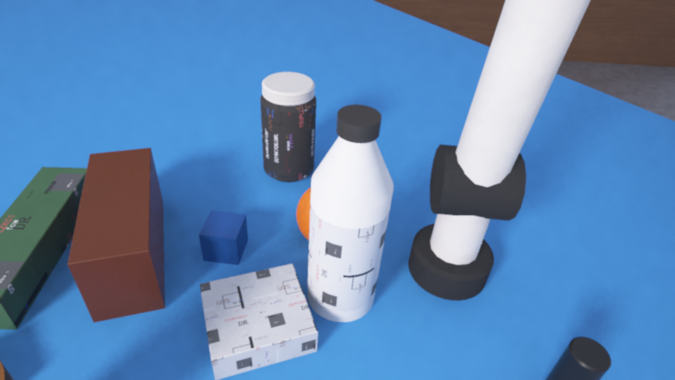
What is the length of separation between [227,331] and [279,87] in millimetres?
257

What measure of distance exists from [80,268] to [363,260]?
214mm

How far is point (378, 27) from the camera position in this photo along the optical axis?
101.8 centimetres

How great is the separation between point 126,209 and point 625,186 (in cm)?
59.0

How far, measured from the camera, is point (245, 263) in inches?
17.28

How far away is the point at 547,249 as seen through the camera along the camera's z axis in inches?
18.97

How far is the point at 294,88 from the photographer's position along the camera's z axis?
48.0 cm

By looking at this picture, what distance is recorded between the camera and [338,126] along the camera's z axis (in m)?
0.300

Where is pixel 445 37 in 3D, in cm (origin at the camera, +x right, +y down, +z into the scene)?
(23.9, -33.8, 99.5)

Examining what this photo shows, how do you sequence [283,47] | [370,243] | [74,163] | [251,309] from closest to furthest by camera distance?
[370,243] → [251,309] → [74,163] → [283,47]

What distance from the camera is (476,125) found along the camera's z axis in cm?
32.0

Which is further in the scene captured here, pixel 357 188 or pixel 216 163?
pixel 216 163

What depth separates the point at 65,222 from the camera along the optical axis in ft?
1.428

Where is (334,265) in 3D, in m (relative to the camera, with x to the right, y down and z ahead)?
(-0.002, 0.058, 0.350)

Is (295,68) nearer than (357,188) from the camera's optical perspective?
No

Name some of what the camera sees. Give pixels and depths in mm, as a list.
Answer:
- block (120, 236): 358 mm
- box (257, 320): 355 mm
- jar (288, 126): 491 mm

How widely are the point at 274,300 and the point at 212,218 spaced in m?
0.114

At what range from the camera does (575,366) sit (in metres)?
0.296
